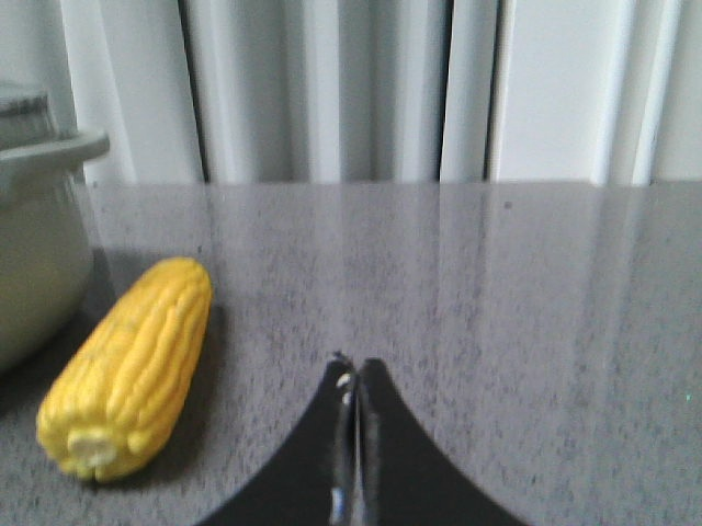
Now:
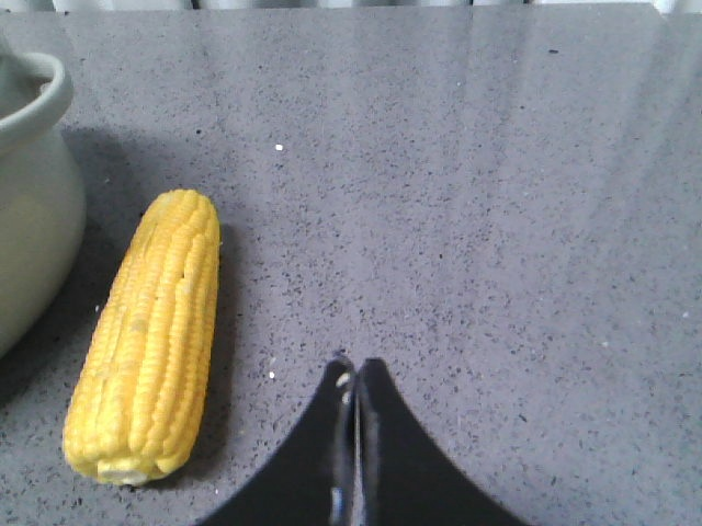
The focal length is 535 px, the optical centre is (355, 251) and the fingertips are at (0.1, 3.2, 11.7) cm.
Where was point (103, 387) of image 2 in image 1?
[89, 365]
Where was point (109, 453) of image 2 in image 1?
[84, 414]
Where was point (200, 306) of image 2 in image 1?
[188, 327]
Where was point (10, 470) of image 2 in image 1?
out of view
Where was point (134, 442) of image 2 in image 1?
[111, 407]
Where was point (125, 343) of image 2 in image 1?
[116, 336]
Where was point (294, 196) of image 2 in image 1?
[281, 287]
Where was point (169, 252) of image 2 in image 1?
[165, 289]
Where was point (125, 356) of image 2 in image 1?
[114, 343]
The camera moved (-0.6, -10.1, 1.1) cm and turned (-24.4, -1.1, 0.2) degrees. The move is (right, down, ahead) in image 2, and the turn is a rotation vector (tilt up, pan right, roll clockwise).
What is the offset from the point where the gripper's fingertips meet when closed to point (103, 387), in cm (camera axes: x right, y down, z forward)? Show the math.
Same point in image 1: (89, 365)
Lens distortion: small
Without the rotation = (89, 365) rotated by (24.4, 1.1, -0.2) degrees = (102, 135)
Disparity in y = 135 − 387 = -252 px
Pixels from centre = 135 − 251 = -116 px
Depth = (focal length × move down − pixels from centre × move ahead) ÷ disparity = (535 × (-10.1) − (-116) × 1.1) ÷ (-252) = (-5403.5 − (-127.6)) ÷ (-252) = -5275.9 ÷ (-252) = 20.9 cm
Right of the camera = (x − centre x) × depth ÷ focal length = (103 − 355) × 20.9 ÷ 535 = -9.8 cm
Down from the camera = (y − centre y) × depth ÷ focal length = (387 − 251) × 20.9 ÷ 535 = 5.3 cm
From the fingertips = (right, down, depth) − fingertips = (-9.8, 5.3, 20.9) − (0.1, 3.2, 11.7) = (-9.9, 2.1, 9.2) cm
If I closed now, would that point be between the fingertips? no
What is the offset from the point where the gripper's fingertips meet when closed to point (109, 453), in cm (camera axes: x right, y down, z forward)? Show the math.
Same point in image 1: (84, 414)
Lens distortion: small
Without the rotation = (84, 414) rotated by (24.4, 1.1, -0.2) degrees = (106, 181)
Disparity in y = 181 − 453 = -272 px
Pixels from centre = 181 − 251 = -70 px
Depth = (focal length × move down − pixels from centre × move ahead) ÷ disparity = (535 × (-10.1) − (-70) × 1.1) ÷ (-272) = (-5403.5 − (-77)) ÷ (-272) = -5326.5 ÷ (-272) = 19.6 cm
Right of the camera ≈ -8.9 cm
Down from the camera ≈ 7.3 cm
From the fingertips = (right, down, depth) − fingertips = (-8.9, 7.3, 19.6) − (0.1, 3.2, 11.7) = (-9.0, 4.1, 7.9) cm
If I closed now, would that point be between the fingertips? no
